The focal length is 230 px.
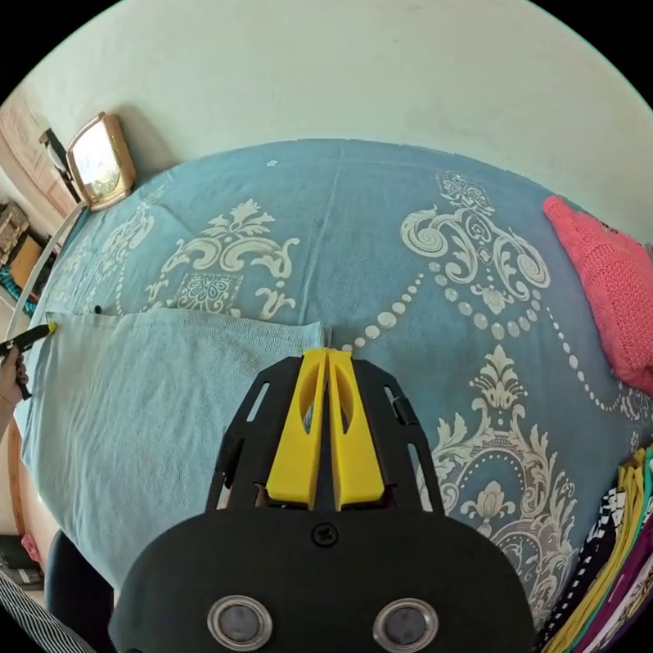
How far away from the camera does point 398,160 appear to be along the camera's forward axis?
44.3cm

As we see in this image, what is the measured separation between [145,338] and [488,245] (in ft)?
1.900

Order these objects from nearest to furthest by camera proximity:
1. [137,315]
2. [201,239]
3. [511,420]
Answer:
1. [511,420]
2. [137,315]
3. [201,239]

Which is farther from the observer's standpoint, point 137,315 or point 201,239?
point 201,239

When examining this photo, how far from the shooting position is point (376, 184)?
15.89 inches

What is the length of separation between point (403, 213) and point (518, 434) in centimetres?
37.3

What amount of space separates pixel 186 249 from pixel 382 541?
50.4 centimetres

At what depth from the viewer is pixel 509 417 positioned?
0.667ft

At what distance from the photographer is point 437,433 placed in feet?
0.684

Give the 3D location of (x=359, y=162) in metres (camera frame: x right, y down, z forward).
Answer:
(0.073, -0.370, 0.444)

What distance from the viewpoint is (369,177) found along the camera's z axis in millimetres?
416

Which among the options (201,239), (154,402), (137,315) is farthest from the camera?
(201,239)

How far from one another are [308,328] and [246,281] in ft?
0.433

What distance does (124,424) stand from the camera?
23.8 cm

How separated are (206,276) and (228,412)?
0.237 m

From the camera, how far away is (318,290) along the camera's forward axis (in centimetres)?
31.1

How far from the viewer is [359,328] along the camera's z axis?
0.277 meters

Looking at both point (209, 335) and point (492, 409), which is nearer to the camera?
point (492, 409)

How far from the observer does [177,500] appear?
0.189m

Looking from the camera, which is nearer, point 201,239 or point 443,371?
point 443,371

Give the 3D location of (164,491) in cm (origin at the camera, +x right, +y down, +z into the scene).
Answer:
(-20.8, 19.9, 19.3)

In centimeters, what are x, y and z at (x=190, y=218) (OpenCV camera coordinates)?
(-30.5, -25.4, 44.0)

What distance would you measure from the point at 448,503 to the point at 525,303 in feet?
0.978
